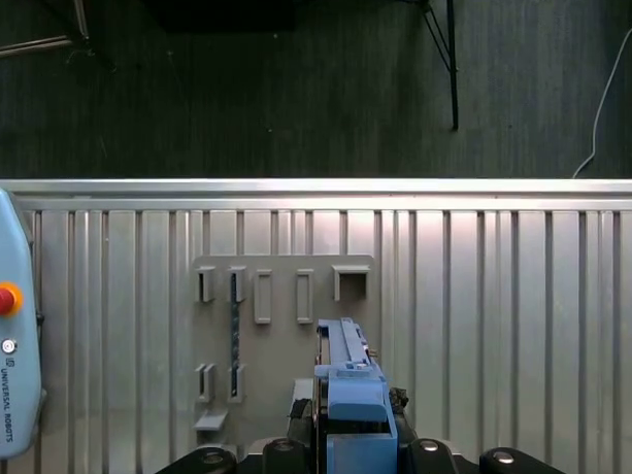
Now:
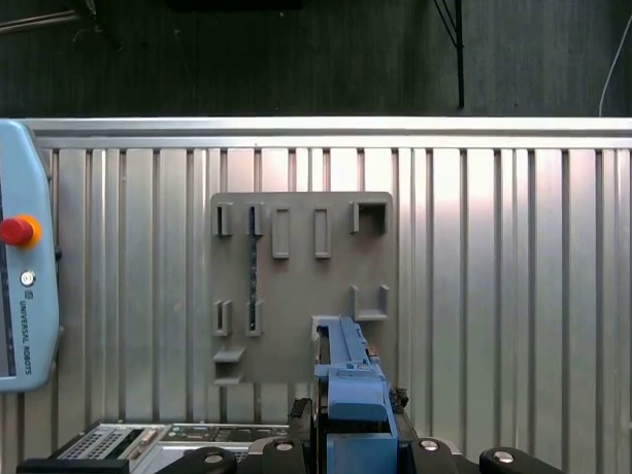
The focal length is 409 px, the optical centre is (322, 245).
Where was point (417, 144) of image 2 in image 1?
[400, 206]
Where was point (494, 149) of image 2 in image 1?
[477, 211]
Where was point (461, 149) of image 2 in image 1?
[444, 211]
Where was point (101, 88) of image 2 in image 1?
[95, 109]
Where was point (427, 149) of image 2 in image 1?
[410, 211]
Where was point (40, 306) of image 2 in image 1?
[22, 373]
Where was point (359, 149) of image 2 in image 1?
[342, 211]
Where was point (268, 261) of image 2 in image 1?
[250, 326]
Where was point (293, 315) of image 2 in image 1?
[275, 379]
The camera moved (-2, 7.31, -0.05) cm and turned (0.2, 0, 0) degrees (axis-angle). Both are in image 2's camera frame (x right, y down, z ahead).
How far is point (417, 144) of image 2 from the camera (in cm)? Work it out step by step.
In image 1: (400, 206)
Lens distortion: small
With the camera's turn undone = (400, 206) rotated by (-0.2, 0, 0) degrees = (400, 207)
Parallax in y = 207 - 144 = 63 px
Pixels from centre = 207 - 245 = -38 px
Depth = (focal length * move down - pixels from centre * move ahead) / parallax = (409 * 7.31 - (-38) * (-0.05)) / 63 = (2989.79 - 1.9) / 63 = 2987.89 / 63 = 47.4 cm
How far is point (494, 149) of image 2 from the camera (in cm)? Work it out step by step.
In image 1: (477, 211)
Lens distortion: small
With the camera's turn undone = (477, 211) rotated by (-0.2, 0, 0) degrees = (477, 212)
Parallax in y = 212 - 149 = 63 px
Pixels from centre = 212 - 245 = -33 px
Depth = (focal length * move down - pixels from centre * move ahead) / parallax = (409 * 7.31 - (-33) * (-0.05)) / 63 = (2989.79 - 1.65) / 63 = 2988.14 / 63 = 47.4 cm
